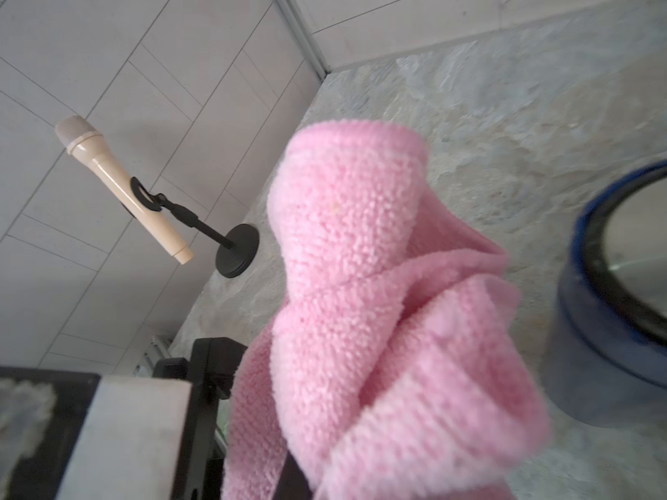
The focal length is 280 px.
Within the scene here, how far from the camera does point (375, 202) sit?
6.2 cm

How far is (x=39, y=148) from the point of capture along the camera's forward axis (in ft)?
1.426

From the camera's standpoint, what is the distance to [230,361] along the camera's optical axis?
0.145 m

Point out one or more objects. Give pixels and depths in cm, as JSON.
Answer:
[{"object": "pink cloth", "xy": [384, 302], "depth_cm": 6.1}, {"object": "black stand", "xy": [239, 252], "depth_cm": 57.2}]

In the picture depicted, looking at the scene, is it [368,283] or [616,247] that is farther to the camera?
[616,247]

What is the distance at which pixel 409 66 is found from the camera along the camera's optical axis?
0.579 meters

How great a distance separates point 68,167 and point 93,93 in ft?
0.415

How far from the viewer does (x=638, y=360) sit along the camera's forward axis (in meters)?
0.095

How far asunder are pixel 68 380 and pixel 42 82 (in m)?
0.600

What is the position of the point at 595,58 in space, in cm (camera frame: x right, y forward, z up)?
(32.7, 38.6, 22.4)

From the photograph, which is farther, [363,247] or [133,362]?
[133,362]

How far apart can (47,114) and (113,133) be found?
0.087m

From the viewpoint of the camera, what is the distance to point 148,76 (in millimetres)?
518

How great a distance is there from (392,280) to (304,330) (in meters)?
0.022

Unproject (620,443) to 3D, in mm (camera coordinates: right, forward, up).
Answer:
(221, 221, -139)

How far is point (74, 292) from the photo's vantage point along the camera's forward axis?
19.69 inches

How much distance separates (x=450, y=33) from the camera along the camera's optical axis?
0.508 metres

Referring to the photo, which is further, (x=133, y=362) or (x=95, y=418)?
(x=133, y=362)
